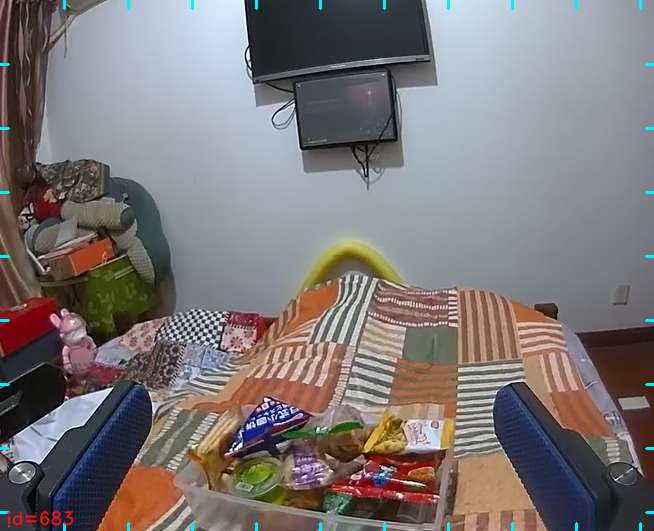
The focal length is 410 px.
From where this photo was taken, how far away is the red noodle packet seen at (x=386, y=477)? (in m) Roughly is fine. 0.3m
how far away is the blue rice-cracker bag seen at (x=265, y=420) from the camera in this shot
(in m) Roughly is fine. 0.4m
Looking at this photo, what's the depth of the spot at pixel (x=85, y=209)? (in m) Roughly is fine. 1.7m
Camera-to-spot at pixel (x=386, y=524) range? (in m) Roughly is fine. 0.3m
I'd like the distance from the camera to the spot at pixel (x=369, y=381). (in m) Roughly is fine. 0.7m
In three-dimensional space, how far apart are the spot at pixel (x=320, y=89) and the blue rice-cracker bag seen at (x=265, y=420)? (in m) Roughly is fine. 1.4m
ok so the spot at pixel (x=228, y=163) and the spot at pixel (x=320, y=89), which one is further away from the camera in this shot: the spot at pixel (x=228, y=163)
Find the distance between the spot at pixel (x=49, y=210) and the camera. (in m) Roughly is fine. 1.7m
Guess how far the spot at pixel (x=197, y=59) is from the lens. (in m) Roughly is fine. 1.6m
